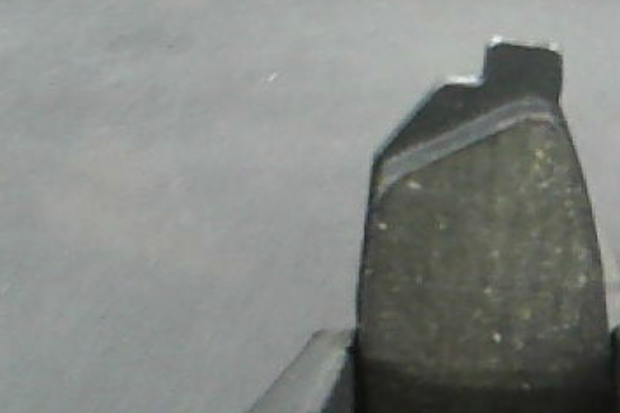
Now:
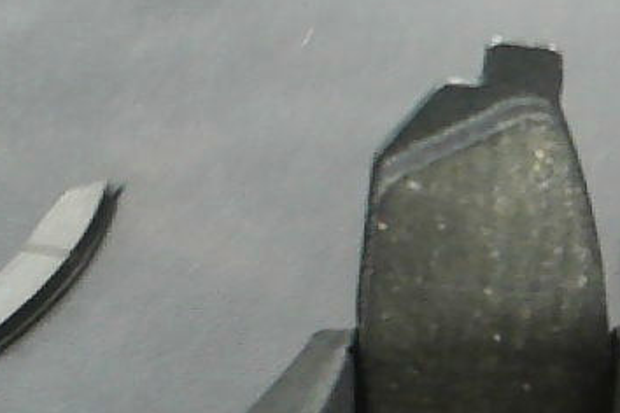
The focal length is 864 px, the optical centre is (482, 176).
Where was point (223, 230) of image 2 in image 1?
[179, 233]
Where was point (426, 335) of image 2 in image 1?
moved
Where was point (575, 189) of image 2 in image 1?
moved
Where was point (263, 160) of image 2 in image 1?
[221, 176]
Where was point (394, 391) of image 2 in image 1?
moved
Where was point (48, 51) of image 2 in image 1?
[22, 75]
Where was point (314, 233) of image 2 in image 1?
[264, 240]
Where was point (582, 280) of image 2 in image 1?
moved
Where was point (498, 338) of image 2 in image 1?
moved
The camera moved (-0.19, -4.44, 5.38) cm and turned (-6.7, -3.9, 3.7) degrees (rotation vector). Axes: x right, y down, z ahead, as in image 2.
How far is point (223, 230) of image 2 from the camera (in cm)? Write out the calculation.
Same point in image 1: (179, 233)
Lens distortion: small
Corrected for the turn = (179, 233) rotated by (6.7, 3.9, -3.7) degrees = (245, 149)
Disparity in y = 149 − 230 = -81 px
Pixels from centre = 149 − 176 = -27 px
Depth = (focal length × move down − pixels from centre × move ahead) / disparity = (864 × (-4.44) − (-27) × 5.38) / (-81) = (-3836.16 − (-145.26)) / (-81) = -3690.9 / (-81) = 45.6 cm
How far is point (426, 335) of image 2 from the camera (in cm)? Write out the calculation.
Same point in image 1: it moved, so can't triangulate
Depth ≈ 11.8 cm
